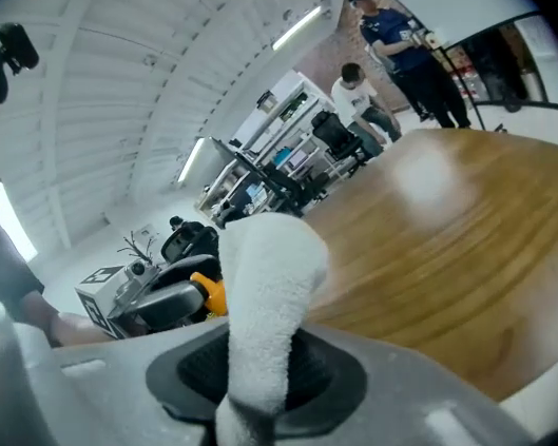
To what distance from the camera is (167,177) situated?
326.2 cm

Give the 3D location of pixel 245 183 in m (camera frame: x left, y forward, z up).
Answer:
(0.689, 3.254, 0.821)

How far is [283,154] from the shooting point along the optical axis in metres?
3.07

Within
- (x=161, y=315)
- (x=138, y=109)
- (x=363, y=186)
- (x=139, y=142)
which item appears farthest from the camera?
(x=139, y=142)

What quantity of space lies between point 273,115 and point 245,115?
101.7 cm

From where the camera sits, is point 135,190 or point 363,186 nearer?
point 363,186

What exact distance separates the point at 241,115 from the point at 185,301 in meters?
4.27

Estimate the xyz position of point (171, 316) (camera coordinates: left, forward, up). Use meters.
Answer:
(0.094, 0.108, -0.083)

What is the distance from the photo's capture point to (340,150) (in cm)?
250.1

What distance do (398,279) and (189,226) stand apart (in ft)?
3.94

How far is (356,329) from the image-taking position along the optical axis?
162 millimetres

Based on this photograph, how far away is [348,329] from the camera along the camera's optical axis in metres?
0.17

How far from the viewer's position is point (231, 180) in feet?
11.95

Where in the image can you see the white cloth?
(268, 283)

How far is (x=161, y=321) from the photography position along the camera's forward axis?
0.11 metres

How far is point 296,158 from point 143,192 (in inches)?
129.91

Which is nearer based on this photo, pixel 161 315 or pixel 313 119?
pixel 161 315

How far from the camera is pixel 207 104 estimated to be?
260.3cm
